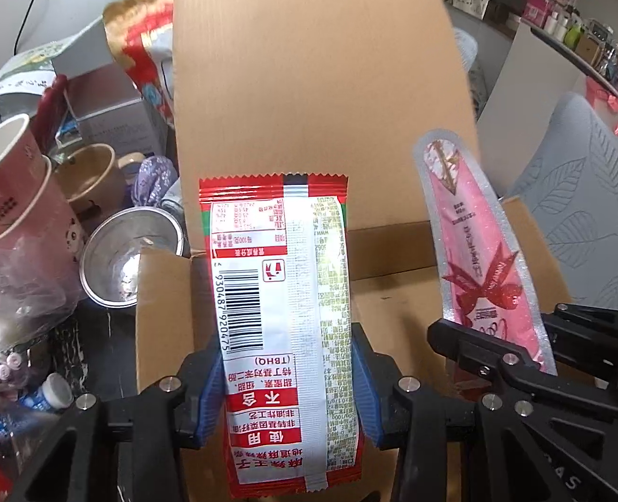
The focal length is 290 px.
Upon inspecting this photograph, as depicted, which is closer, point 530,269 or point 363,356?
point 363,356

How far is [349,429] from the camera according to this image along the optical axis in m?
0.098

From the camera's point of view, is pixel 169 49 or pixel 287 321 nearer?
pixel 287 321

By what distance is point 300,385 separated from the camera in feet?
0.317

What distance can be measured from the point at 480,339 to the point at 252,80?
0.184 metres

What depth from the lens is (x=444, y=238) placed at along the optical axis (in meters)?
0.123

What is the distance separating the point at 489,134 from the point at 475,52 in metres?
1.293

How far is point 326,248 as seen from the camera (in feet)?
0.350

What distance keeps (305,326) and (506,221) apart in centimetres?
9.2

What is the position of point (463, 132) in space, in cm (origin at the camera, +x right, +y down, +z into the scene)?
(12.3, -9.2, 19.4)

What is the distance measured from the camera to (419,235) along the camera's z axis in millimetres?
216

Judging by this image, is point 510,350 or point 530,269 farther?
point 530,269

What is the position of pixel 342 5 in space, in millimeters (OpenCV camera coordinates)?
(29, -176, 155)

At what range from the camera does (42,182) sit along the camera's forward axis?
0.134 m

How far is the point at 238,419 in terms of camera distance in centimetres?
9.1

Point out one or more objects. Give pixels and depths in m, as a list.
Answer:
- red-and-white snack packet [280,292]: 0.101 m
- pink pouch [478,259]: 0.111 m
- metal bowl [128,259]: 0.236 m
- open cardboard box [392,259]: 0.239 m
- grey carton [112,111]: 0.231 m
- beige mug [90,173]: 0.242 m

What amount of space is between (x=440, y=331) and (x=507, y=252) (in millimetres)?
49

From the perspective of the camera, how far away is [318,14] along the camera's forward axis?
15.3cm
